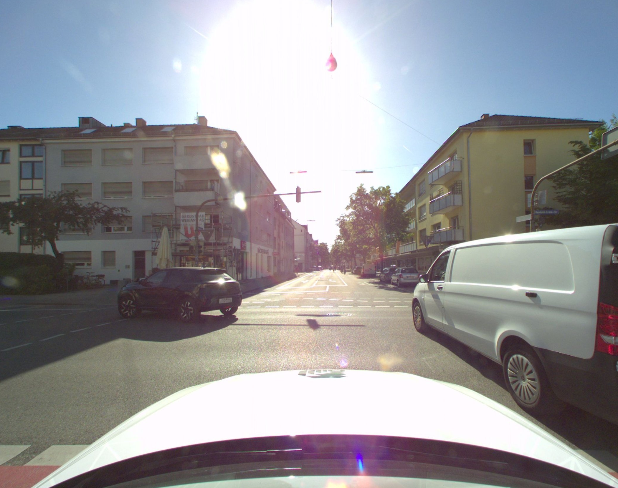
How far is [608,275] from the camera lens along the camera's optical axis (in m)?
2.02

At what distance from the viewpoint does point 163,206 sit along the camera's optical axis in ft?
78.6

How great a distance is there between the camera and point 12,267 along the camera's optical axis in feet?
59.9

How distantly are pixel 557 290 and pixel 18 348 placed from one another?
850 centimetres

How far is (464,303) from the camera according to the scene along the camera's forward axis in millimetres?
3982

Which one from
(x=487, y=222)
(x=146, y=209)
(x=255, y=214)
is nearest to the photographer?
(x=487, y=222)

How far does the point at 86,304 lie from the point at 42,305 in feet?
6.67

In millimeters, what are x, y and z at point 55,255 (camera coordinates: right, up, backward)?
(-20840, -1020, -24236)

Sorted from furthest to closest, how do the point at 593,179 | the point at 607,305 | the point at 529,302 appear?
the point at 593,179 → the point at 529,302 → the point at 607,305

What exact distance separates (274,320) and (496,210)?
2163cm

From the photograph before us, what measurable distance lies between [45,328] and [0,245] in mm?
25956

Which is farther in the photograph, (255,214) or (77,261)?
(255,214)

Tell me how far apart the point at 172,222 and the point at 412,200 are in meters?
27.6

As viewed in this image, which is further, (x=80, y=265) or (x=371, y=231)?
(x=371, y=231)

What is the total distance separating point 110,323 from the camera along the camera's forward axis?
7.85m

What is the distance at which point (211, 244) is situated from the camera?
23.2m

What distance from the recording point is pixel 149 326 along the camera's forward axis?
23.8 ft

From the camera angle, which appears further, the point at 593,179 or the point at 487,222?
the point at 487,222

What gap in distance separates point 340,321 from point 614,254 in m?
5.99

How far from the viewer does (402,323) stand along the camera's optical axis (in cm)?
692

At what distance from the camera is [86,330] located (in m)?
7.07

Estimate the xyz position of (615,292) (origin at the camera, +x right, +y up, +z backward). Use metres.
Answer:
(2.20, -0.34, -1.96)

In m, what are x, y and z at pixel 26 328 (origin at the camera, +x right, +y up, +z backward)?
(-7.25, -2.15, -7.46)
